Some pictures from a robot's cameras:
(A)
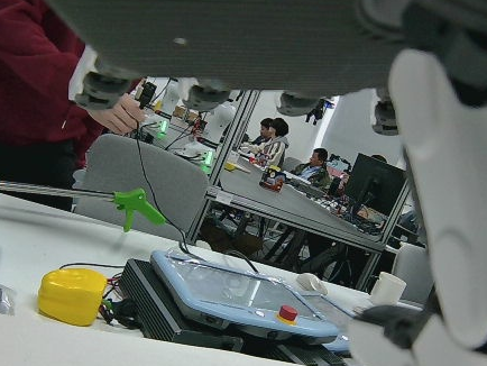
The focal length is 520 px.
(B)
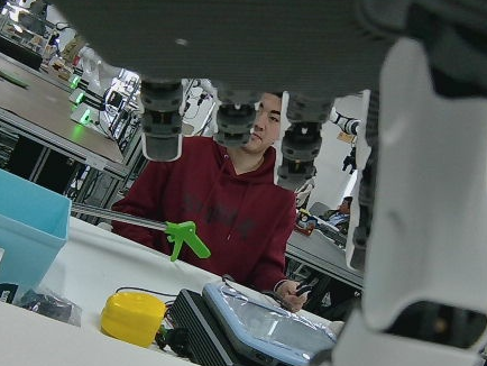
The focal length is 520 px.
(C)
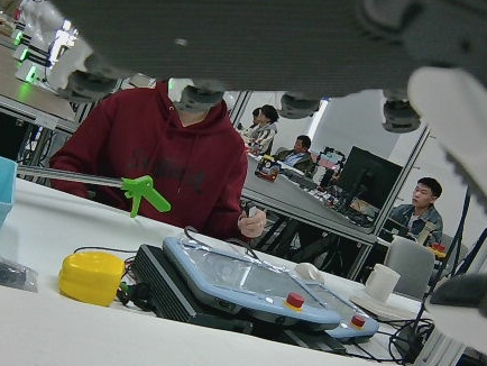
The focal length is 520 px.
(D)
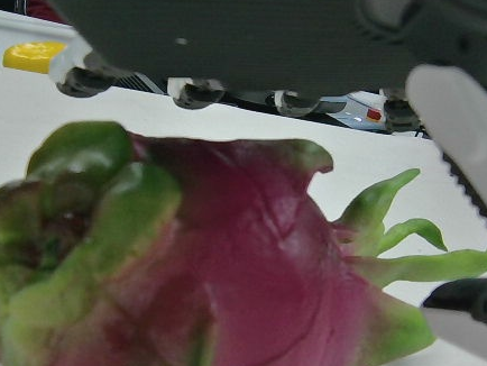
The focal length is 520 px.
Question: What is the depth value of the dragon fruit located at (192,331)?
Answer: 11.6 centimeters.

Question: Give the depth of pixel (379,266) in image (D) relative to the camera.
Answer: 22.0 centimeters.

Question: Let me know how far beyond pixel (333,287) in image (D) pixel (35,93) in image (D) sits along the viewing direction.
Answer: 30.8 centimeters.

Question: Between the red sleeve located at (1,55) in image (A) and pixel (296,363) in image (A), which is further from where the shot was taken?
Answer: The red sleeve located at (1,55) in image (A).

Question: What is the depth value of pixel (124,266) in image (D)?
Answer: 11.0 centimeters.

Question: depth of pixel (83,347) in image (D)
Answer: 11.4 centimeters.

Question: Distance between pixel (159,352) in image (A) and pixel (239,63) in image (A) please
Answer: 54.5 centimeters.

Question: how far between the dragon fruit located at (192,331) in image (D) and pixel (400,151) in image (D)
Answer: 59.3 centimeters.

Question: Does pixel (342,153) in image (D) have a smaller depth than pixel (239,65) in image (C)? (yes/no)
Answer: No.

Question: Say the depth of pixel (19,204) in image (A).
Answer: 114.2 centimeters.

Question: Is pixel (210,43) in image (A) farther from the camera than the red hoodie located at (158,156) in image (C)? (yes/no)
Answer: No.

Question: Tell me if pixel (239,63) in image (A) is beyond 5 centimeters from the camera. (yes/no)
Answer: Yes.

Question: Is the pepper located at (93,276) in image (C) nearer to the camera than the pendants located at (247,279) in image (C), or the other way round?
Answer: The pepper.

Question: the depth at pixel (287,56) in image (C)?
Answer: 9.3 centimeters.

